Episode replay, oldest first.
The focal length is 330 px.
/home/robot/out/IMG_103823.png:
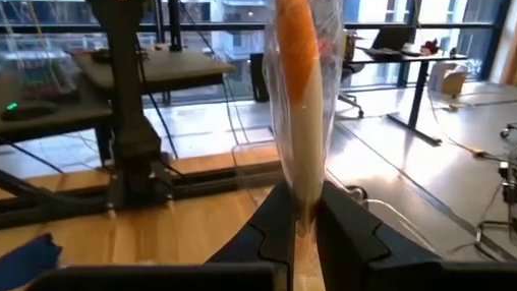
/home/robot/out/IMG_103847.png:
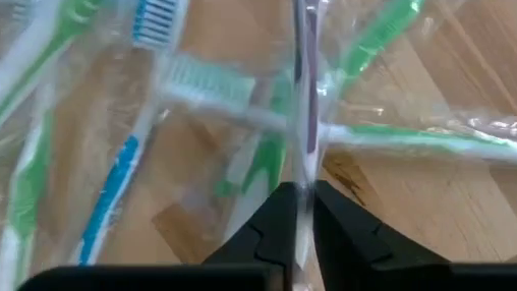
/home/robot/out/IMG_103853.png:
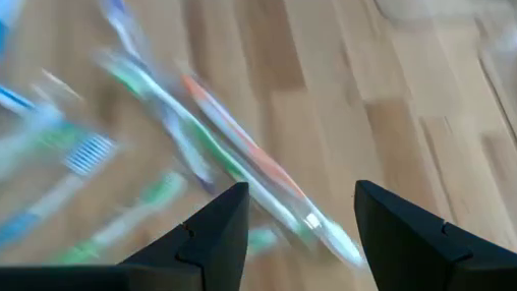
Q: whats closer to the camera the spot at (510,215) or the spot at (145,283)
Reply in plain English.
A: Between the spot at (145,283) and the spot at (510,215), the nearer to the camera turns out to be the spot at (145,283).
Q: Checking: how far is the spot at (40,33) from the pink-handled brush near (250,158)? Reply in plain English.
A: The spot at (40,33) and the pink-handled brush near (250,158) sit about 0.19 m from each other.
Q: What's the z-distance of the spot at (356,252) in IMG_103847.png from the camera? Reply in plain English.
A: The spot at (356,252) in IMG_103847.png sits 0.06 m from the camera.
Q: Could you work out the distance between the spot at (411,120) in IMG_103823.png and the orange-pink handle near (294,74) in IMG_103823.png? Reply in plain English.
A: Straight-line distance, the spot at (411,120) in IMG_103823.png to the orange-pink handle near (294,74) in IMG_103823.png: 3.56 m.
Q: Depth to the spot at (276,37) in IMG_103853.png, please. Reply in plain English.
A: In camera coordinates, the spot at (276,37) in IMG_103853.png has a depth of 0.28 m.
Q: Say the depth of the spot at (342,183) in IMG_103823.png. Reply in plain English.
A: In camera coordinates, the spot at (342,183) in IMG_103823.png has a depth of 2.42 m.
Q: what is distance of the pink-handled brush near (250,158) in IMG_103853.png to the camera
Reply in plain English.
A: In camera coordinates, the pink-handled brush near (250,158) in IMG_103853.png has a depth of 0.24 m.
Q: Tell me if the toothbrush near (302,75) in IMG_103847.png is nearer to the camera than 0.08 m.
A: no
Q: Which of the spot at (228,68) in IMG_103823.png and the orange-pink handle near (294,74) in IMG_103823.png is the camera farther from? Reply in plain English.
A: Comparing how far the spot at (228,68) in IMG_103823.png and the orange-pink handle near (294,74) in IMG_103823.png are from the camera, the farther is the spot at (228,68) in IMG_103823.png.
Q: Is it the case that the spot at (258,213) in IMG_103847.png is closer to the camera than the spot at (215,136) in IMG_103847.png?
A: yes
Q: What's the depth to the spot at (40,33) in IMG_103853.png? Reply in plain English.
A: The estimated depth of the spot at (40,33) in IMG_103853.png from the camera is 0.26 m.
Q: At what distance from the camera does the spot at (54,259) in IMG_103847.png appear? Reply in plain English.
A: The camera is separated from the spot at (54,259) in IMG_103847.png by 0.15 m.
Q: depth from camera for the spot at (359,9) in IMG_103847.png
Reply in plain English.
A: The camera is separated from the spot at (359,9) in IMG_103847.png by 0.13 m.
